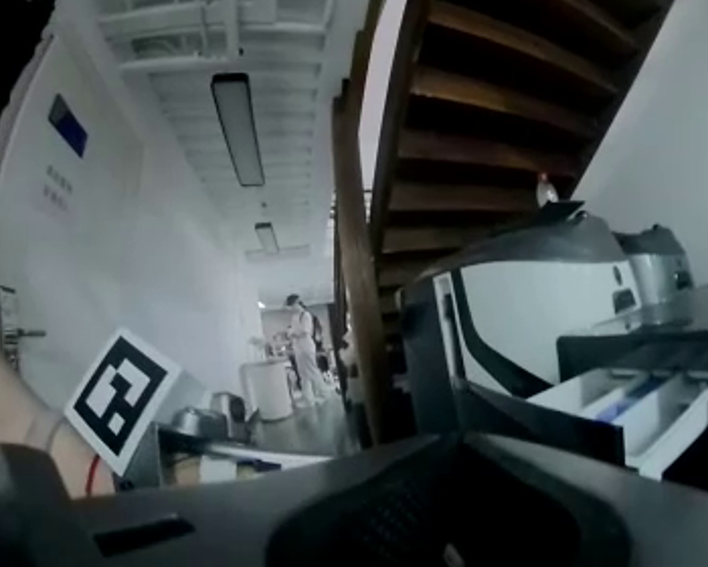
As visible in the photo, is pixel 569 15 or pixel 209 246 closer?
pixel 569 15

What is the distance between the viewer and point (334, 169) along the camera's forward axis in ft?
5.803

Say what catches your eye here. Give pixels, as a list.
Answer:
- open drawer (636, 408)

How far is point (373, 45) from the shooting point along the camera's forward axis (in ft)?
4.202

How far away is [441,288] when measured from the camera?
763 mm

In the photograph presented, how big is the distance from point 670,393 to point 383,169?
136.3 centimetres

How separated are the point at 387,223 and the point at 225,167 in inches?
79.48

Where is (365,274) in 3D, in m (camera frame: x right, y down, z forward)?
(0.056, -0.048, 1.647)

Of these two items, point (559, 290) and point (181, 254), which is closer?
point (559, 290)

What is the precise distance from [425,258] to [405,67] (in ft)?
3.569

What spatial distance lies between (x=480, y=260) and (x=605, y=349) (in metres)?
0.444

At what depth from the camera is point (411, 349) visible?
0.934 meters

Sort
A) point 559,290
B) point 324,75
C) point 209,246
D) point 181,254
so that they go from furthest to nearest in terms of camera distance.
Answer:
point 209,246 > point 181,254 > point 324,75 > point 559,290

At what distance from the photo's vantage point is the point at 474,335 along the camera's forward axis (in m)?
0.659

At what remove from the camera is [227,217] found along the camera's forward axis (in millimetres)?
3904

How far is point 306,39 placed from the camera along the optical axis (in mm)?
1620

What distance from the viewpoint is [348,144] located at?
175.0cm

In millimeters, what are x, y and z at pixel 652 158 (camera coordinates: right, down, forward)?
(1466, -683, 991)
